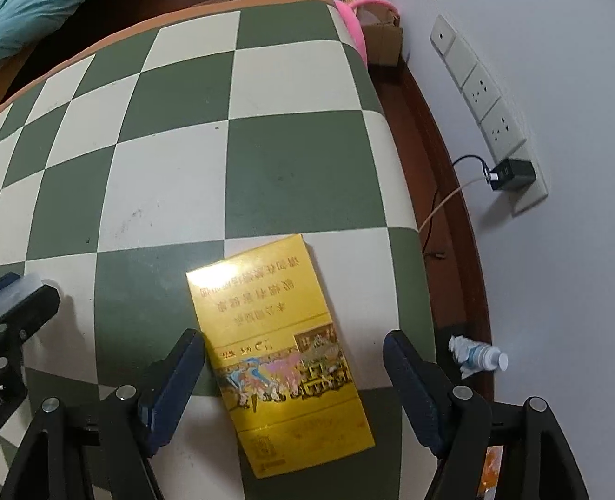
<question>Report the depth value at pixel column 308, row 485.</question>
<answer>Approximately 10.9 cm.</answer>
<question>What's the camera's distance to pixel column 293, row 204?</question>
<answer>Approximately 14.5 cm.</answer>
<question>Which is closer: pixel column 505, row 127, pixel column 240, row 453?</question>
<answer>Pixel column 240, row 453.</answer>
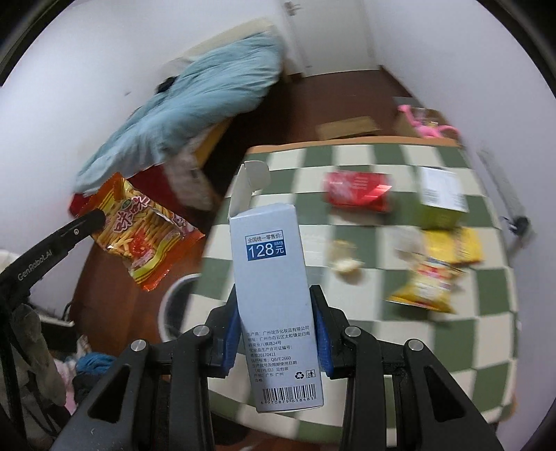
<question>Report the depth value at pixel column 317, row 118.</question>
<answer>Approximately 142.5 cm.</answer>
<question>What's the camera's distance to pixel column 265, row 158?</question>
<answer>Approximately 52.3 cm.</answer>
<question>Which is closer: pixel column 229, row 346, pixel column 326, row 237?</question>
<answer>Pixel column 229, row 346.</answer>
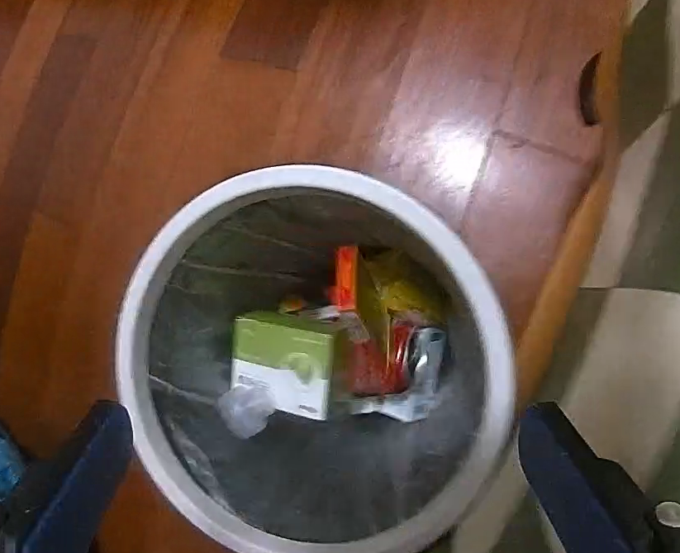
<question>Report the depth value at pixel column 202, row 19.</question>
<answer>Approximately 63.9 cm.</answer>
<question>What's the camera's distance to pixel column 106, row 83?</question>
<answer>Approximately 67.9 cm.</answer>
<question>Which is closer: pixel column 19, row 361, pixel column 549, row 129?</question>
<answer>Pixel column 549, row 129.</answer>
